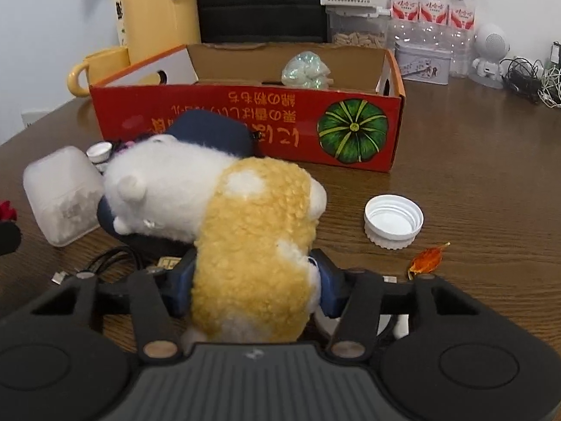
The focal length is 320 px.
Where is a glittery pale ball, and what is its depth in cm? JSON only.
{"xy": [307, 70], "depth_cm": 38.9}
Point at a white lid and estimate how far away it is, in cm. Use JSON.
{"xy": [393, 220], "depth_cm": 19.2}
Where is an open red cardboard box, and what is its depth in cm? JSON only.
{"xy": [285, 117], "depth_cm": 26.7}
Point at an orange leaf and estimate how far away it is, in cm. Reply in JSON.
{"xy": [427, 257], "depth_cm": 16.9}
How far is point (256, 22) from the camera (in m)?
0.571
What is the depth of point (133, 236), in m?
0.176
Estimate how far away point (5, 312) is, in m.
0.154
